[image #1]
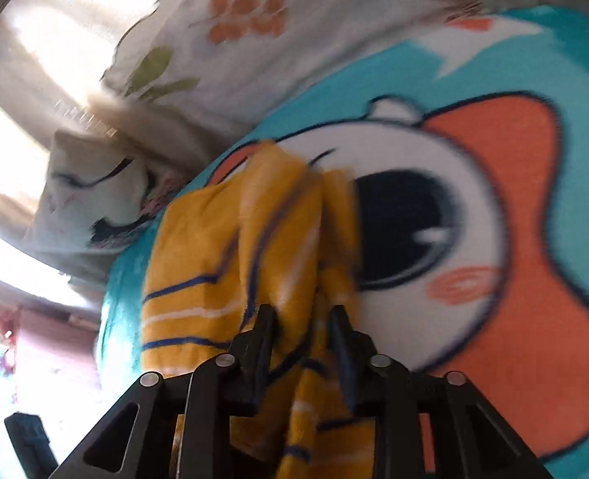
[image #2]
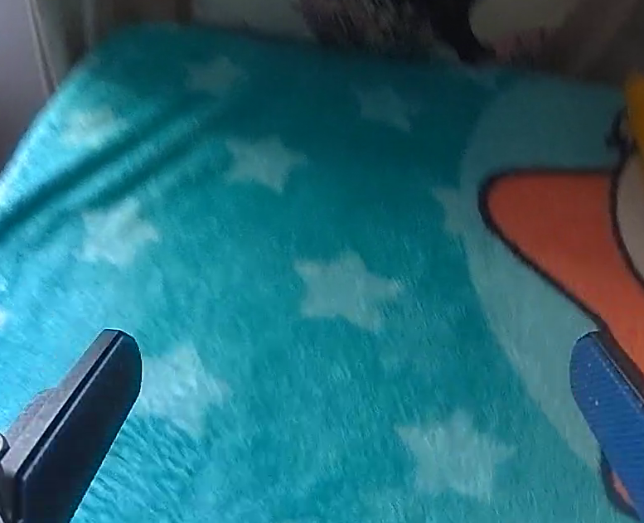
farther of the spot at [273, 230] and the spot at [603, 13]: spot at [603, 13]
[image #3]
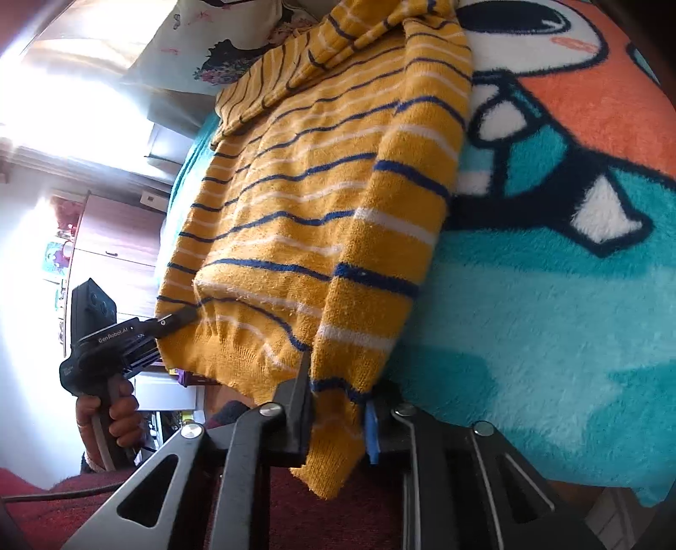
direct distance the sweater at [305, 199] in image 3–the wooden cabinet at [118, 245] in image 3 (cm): 177
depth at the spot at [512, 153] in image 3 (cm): 9
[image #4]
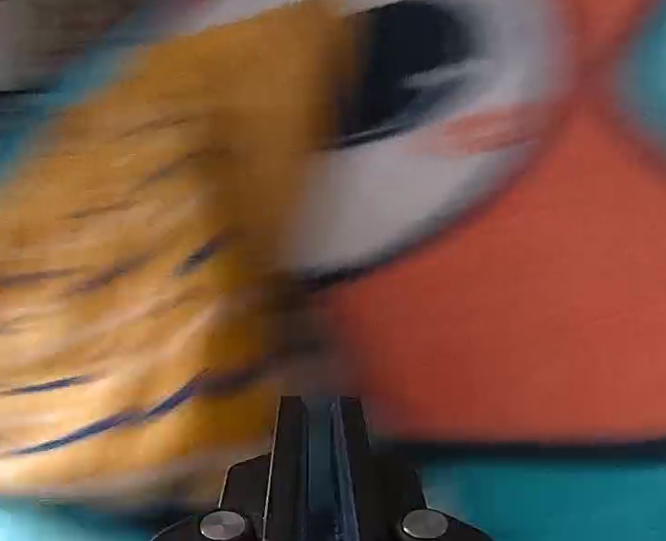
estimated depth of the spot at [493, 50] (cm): 22
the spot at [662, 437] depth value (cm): 14
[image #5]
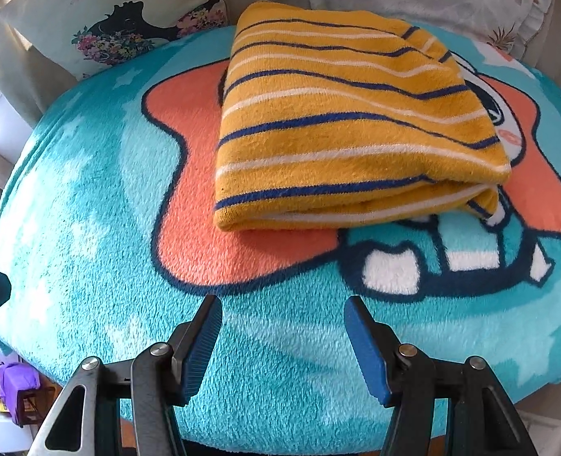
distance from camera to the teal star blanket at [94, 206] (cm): 20
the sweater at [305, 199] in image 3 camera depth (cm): 17
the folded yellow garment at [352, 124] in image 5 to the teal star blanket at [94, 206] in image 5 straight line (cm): 23
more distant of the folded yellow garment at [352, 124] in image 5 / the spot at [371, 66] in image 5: spot at [371, 66] in image 5
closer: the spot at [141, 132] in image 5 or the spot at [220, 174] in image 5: spot at [220, 174] in image 5
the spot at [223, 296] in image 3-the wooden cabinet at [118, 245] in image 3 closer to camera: spot at [223, 296] in image 3
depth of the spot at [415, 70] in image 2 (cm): 42
